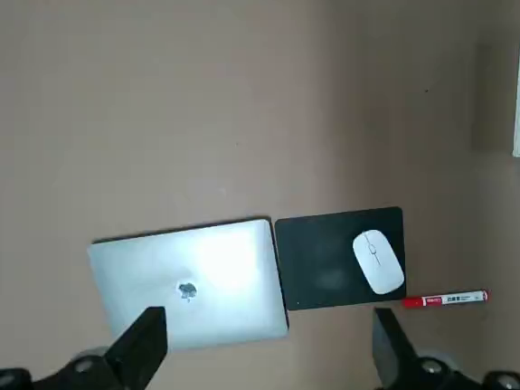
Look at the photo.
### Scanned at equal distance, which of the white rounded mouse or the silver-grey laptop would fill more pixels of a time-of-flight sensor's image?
the silver-grey laptop

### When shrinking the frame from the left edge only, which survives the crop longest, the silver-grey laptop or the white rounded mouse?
the white rounded mouse

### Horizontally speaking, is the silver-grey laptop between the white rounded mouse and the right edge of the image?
no

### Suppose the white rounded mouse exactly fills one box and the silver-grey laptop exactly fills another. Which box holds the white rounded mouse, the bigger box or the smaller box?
the smaller box

